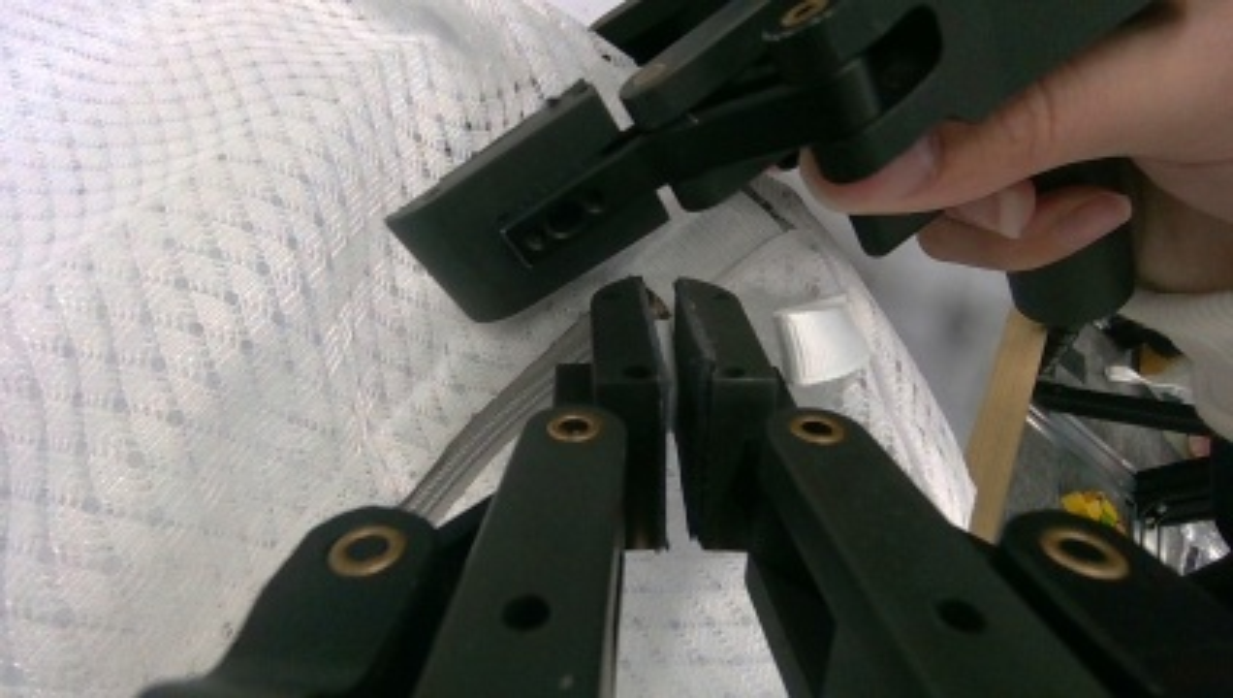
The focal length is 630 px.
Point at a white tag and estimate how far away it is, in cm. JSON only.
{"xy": [818, 335], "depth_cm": 12.4}
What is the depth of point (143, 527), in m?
0.10
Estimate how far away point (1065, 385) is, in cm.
121.4
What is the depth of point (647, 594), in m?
0.13
